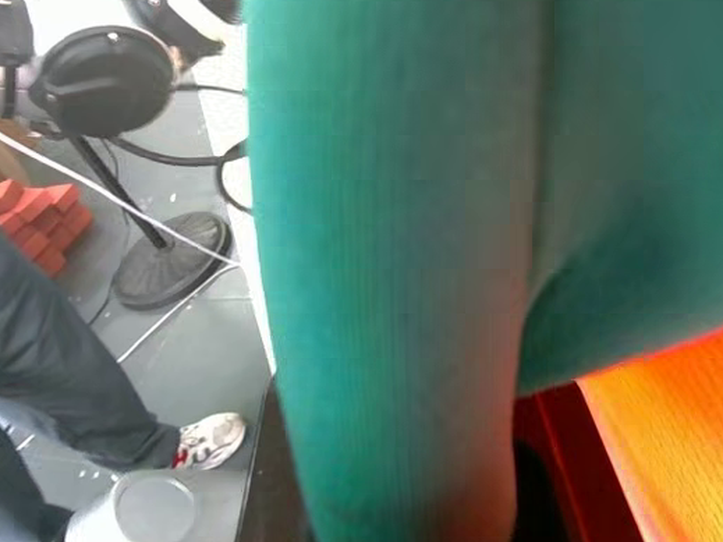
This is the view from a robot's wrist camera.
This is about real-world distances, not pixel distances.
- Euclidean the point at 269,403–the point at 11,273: 79.3 cm.
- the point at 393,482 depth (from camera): 5.5 cm.
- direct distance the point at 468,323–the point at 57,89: 28.1 cm.
